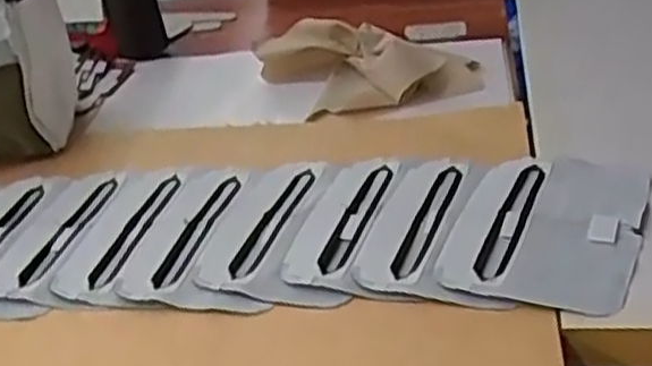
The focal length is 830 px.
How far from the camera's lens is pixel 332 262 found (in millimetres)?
614

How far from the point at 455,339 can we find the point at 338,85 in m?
0.423

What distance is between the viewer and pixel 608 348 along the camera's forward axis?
52.7cm

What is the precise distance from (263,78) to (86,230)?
0.302 metres

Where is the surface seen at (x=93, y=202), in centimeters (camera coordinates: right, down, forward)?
(-20.5, 1.7, 73.5)

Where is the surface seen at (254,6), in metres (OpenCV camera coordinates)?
(-0.098, -0.244, 1.148)

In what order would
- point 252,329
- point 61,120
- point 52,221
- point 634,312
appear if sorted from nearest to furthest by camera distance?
point 634,312 → point 252,329 → point 52,221 → point 61,120

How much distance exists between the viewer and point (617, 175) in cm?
67.2

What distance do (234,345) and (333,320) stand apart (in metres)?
0.070

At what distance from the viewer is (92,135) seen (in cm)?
85.1

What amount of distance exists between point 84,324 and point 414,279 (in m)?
0.238

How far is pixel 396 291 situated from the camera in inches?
22.70

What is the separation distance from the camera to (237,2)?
1.166 metres

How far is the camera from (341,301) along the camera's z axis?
22.92 inches

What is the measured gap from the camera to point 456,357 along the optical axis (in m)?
0.531

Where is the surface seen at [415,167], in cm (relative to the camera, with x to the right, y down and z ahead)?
(7.7, -1.4, 71.4)

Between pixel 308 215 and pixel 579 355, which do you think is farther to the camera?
pixel 308 215

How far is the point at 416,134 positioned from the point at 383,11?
0.264 metres

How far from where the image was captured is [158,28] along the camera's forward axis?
1.008 meters

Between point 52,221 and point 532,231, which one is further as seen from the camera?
point 52,221

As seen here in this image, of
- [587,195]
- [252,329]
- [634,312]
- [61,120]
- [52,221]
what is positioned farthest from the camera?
[61,120]

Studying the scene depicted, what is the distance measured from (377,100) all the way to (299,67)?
0.127 meters
